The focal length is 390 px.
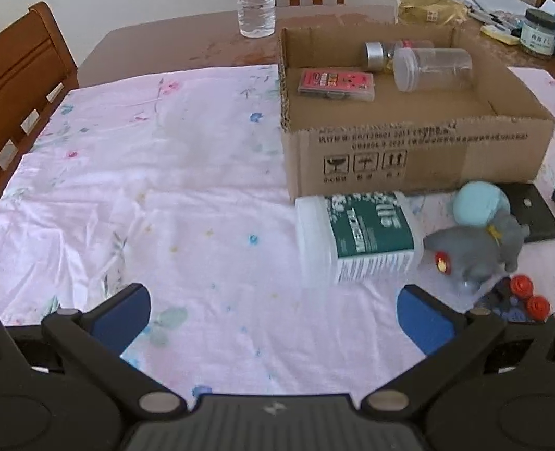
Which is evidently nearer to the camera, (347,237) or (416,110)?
(347,237)

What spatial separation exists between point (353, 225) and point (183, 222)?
0.476 ft

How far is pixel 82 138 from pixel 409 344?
410 millimetres

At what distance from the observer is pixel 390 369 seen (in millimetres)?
231

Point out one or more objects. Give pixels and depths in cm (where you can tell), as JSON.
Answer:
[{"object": "red card pack", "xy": [335, 83], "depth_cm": 42.0}, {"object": "clear jar", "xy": [431, 69]}, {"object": "cardboard box", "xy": [413, 154], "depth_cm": 29.3}, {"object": "silver-capped jar", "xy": [387, 52], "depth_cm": 43.1}, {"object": "gold packet", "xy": [429, 5], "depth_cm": 56.0}, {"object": "grey toy animal", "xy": [476, 247], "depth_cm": 24.3}]

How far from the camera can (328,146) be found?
283mm

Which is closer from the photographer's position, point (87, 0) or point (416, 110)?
point (416, 110)

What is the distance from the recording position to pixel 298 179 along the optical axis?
1.007 feet

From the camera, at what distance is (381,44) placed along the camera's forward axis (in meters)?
0.430

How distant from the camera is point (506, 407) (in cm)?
5.4

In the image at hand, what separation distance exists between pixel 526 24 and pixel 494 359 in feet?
2.295

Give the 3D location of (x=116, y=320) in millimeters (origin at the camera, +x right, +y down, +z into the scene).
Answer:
(-50, 30, 111)

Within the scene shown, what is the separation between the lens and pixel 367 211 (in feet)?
0.876

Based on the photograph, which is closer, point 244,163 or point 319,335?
point 319,335

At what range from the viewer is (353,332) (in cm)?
25.2

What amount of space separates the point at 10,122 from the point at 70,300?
1.301ft

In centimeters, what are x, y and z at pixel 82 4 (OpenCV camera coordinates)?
(-74.8, -82.7, 116.6)

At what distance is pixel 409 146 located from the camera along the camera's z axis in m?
0.287
